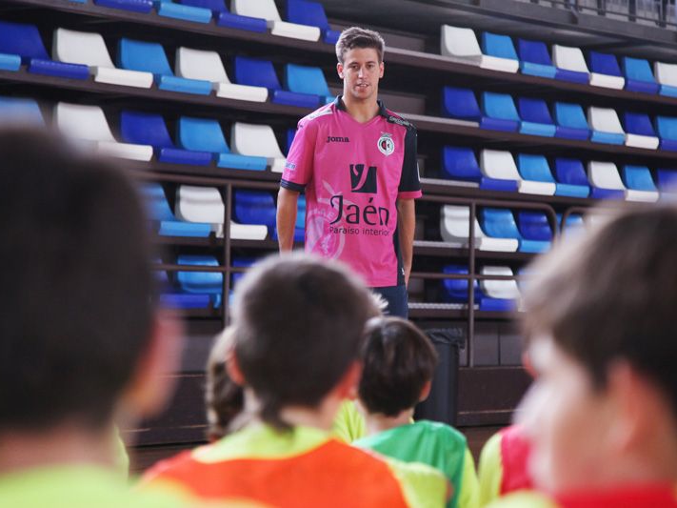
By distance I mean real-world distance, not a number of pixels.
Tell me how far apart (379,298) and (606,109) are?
6.70 meters

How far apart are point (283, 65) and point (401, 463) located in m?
7.98

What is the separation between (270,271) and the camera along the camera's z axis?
2.14m

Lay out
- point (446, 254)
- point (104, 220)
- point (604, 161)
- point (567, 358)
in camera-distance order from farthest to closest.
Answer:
1. point (604, 161)
2. point (446, 254)
3. point (567, 358)
4. point (104, 220)

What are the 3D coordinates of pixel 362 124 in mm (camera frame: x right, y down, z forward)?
(79, -428, 6111)

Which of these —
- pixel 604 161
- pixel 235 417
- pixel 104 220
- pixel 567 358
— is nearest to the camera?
pixel 104 220

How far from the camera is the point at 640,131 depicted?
491 inches

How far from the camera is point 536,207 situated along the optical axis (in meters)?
10.2

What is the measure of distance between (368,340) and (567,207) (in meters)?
8.89

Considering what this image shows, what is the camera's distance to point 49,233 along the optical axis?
868 millimetres

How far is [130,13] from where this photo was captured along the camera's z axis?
28.7ft

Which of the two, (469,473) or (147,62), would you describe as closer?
(469,473)

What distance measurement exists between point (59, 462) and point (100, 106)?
865 cm

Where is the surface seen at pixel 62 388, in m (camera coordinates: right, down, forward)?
(-0.13, 0.07, 0.90)

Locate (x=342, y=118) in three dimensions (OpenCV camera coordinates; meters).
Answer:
(0.01, -0.45, 6.10)

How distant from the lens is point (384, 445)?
291 centimetres

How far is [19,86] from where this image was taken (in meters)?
8.68

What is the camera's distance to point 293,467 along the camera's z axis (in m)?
1.84

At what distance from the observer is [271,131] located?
9.72 m

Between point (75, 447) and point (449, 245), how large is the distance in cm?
956

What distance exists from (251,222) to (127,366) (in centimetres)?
855

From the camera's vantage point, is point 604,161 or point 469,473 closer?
point 469,473

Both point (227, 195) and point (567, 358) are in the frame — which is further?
point (227, 195)
